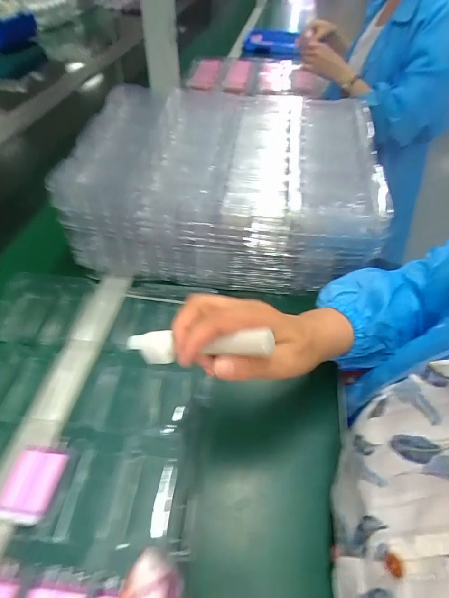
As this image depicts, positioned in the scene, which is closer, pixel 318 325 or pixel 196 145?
pixel 318 325

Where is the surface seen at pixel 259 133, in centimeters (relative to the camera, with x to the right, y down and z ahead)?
(5.4, -25.6, 54.2)

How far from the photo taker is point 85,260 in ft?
1.676

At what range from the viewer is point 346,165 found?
0.496m

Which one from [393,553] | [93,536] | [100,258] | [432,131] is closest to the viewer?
[393,553]

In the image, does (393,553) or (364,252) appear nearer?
(393,553)

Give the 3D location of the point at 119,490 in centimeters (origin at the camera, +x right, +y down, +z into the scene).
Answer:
(-10.1, 18.4, 33.6)

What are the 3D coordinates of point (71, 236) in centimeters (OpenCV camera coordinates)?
(-21.1, -8.7, 48.2)

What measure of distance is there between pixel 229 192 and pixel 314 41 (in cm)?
82.6

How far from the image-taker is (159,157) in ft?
1.638

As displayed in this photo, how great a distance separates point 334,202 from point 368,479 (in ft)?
1.048

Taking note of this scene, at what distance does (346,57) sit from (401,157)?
0.328 metres

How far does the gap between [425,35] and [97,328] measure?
0.999m

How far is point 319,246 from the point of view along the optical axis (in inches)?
16.81

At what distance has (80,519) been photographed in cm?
31.7

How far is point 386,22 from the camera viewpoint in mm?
910

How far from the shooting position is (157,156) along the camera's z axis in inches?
19.63

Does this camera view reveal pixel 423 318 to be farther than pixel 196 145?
No

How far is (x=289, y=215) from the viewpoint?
41.0 cm

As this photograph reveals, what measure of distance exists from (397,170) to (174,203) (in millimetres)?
836

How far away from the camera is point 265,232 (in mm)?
419

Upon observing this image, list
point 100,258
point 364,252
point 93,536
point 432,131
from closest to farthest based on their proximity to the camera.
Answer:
point 93,536
point 364,252
point 100,258
point 432,131

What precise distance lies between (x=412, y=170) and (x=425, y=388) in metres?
1.042
